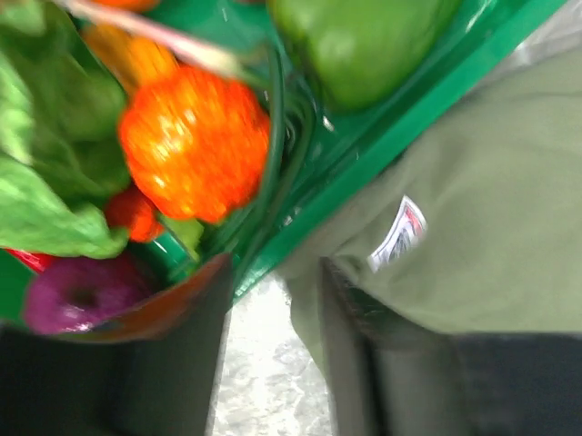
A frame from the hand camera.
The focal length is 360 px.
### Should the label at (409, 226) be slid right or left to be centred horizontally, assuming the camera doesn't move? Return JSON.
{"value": "left"}

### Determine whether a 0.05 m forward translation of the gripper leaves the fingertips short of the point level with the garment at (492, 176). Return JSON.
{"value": true}

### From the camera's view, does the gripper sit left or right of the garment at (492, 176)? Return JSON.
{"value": "left"}

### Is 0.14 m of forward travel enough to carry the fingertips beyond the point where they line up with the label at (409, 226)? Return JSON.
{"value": true}

